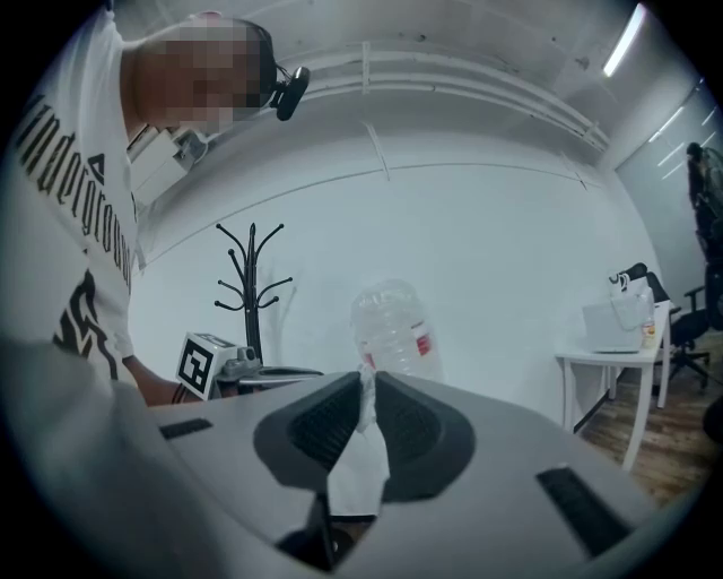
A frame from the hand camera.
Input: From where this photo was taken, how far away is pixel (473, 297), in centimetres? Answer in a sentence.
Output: Along the camera's viewing axis, pixel (473, 297) is 79.7 centimetres out.
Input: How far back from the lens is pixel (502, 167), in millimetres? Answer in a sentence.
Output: Seen from the camera, pixel (502, 167) lies at a depth of 1005 millimetres.
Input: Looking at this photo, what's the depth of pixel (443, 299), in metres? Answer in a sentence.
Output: Pixel (443, 299) appears at a camera distance of 0.805 metres.
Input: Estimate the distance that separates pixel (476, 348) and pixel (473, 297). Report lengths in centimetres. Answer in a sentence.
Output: Between pixel (476, 348) and pixel (473, 297), the distance is 26.0 centimetres.
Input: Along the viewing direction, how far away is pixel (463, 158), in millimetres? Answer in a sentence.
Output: Pixel (463, 158) is at a depth of 1021 millimetres.
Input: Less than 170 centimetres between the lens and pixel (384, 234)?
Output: yes
